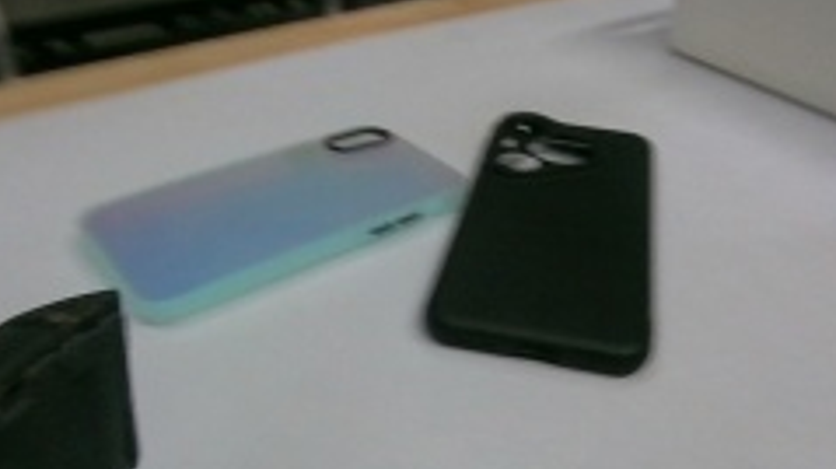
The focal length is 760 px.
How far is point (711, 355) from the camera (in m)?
0.26
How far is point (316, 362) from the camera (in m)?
0.25
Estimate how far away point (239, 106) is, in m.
0.40
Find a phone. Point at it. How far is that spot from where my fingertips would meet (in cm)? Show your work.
Where the fingertips would meet: pixel (491, 348), depth ≈ 11.4 cm
Phone: pixel (543, 292), depth ≈ 26.7 cm
Forward = object depth - fingertip depth = 26.7 - 11.4 = 15.3 cm
Right of the fingertips ≈ 3.1 cm
Down from the fingertips ≈ -1.0 cm
Total distance = √(forward² + right² + down²) = √(15.3² + 3.1² + (-1.0)²) = 15.6 cm
